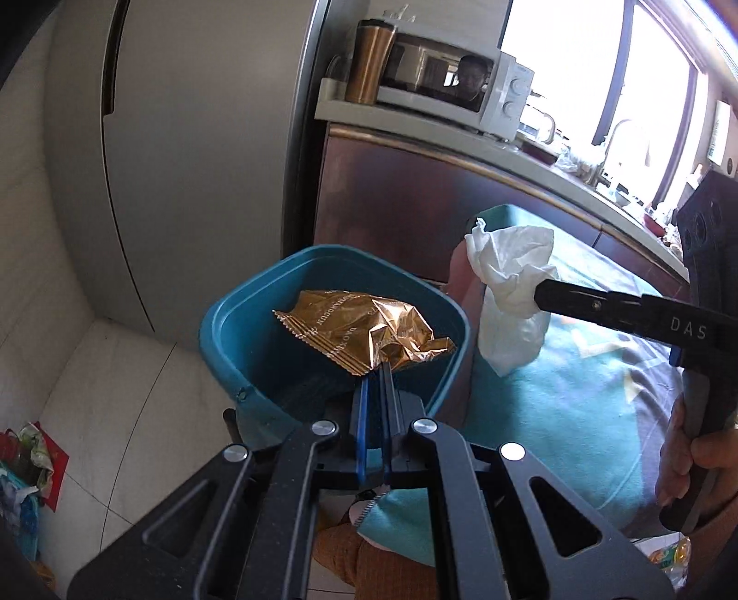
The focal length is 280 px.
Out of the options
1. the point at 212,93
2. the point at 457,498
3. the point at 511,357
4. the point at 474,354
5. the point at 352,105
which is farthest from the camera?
the point at 352,105

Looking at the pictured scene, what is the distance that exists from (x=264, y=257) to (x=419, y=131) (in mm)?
413

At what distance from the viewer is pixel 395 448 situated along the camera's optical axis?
7.1cm

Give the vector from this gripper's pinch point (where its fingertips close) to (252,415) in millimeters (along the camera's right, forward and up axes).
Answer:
(-72, 21, -36)

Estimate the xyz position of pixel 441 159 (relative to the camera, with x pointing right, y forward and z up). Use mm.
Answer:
(140, 505, 279)

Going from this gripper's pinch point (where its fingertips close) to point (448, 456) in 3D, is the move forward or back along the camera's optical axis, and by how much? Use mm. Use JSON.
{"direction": "back", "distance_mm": 67}

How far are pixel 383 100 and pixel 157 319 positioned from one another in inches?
37.25

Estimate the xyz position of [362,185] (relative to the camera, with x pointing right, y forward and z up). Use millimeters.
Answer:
(-17, 557, 236)

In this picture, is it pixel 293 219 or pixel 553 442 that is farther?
pixel 293 219

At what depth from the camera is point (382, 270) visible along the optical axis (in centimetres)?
29.8

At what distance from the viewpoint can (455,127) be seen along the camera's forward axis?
0.548m

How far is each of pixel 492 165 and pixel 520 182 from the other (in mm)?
74

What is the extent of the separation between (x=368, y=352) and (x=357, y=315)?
21mm

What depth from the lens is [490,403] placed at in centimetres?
15.7

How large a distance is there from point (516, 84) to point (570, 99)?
2.353 ft

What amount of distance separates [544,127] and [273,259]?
992mm

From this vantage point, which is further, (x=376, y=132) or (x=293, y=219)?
(x=293, y=219)

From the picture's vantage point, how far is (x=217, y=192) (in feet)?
1.564

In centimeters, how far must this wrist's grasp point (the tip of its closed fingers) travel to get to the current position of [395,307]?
4.2

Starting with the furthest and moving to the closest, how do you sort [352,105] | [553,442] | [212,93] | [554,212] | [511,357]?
[554,212]
[352,105]
[212,93]
[511,357]
[553,442]

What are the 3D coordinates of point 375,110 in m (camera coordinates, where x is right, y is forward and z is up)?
(0.008, 0.454, 0.359)

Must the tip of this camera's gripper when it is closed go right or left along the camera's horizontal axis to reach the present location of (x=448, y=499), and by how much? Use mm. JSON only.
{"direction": "right", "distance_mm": 17}

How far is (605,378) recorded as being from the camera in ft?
0.540

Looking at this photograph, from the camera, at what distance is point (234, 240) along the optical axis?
0.550 metres

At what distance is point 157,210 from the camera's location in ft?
1.624

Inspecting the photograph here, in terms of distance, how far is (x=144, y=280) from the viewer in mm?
638
